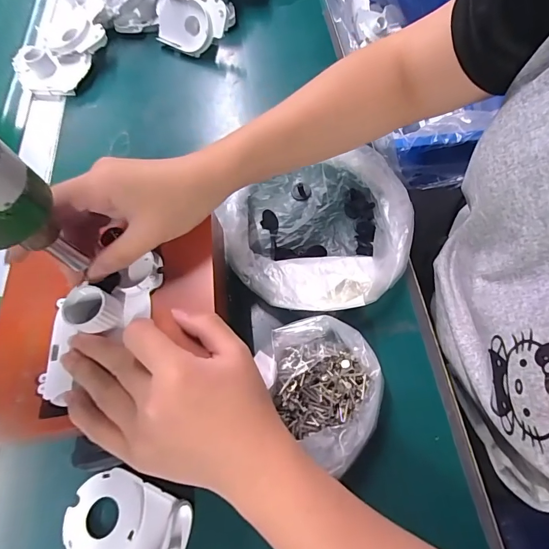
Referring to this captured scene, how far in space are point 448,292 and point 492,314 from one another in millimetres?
87

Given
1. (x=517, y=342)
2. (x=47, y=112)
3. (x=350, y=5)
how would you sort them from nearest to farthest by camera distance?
(x=517, y=342), (x=47, y=112), (x=350, y=5)

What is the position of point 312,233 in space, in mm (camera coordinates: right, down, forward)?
(38, -41, 369)

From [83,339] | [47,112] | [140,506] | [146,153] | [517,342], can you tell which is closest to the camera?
[517,342]

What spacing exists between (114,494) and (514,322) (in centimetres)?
30.0

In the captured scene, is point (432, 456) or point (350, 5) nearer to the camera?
point (432, 456)

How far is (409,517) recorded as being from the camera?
29.0cm

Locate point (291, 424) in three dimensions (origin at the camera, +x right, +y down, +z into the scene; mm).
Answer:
(14, 105, 289)

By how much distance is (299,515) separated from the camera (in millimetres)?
222

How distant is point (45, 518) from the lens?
0.311 m

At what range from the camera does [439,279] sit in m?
0.368

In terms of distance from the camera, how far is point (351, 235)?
0.361 metres

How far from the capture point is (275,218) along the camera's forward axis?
376mm

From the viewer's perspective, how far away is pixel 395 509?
0.964ft

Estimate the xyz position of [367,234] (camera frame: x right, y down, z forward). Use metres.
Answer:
(0.089, -0.039, 0.355)

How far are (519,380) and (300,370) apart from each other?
14.9cm

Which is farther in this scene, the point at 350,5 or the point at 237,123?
the point at 350,5

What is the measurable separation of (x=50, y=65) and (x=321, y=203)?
1.252 ft

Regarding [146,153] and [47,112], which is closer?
[146,153]

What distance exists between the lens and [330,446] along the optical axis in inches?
10.79

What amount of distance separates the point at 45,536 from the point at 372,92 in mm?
408

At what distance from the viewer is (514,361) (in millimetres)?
229

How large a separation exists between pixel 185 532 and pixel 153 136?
14.49 inches
